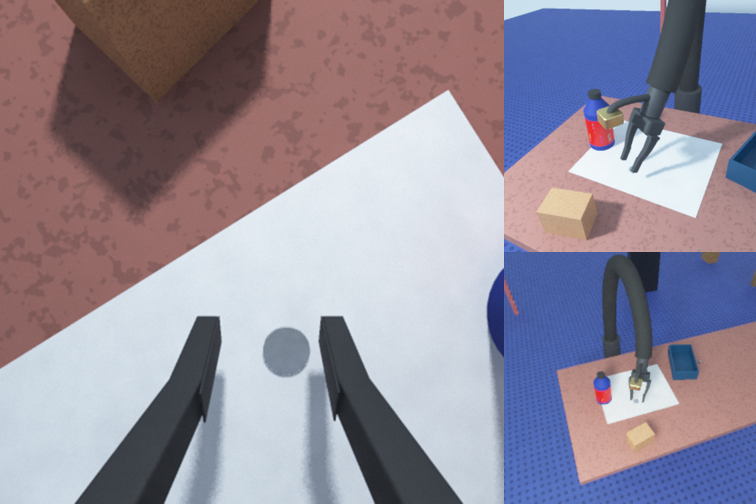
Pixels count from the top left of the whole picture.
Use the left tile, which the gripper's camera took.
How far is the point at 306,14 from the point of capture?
15.2cm

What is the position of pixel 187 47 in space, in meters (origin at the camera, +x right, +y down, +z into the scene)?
(-0.028, -0.092, 0.141)

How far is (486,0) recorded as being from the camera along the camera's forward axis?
5.73 inches

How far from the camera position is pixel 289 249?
0.15 meters

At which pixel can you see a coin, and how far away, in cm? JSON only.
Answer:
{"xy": [285, 350], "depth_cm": 14.5}

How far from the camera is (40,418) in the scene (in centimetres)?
15.5

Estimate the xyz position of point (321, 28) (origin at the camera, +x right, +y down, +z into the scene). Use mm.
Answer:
(35, -112, 151)

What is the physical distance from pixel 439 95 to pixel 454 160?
0.108 feet

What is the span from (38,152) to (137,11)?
8.7 centimetres

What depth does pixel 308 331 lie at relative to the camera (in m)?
0.15

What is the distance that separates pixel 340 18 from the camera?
15.0cm

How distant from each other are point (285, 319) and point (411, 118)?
0.12 meters

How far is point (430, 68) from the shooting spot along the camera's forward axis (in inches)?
5.77

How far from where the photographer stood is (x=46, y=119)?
0.16 metres

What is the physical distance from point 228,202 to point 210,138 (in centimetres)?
3.3
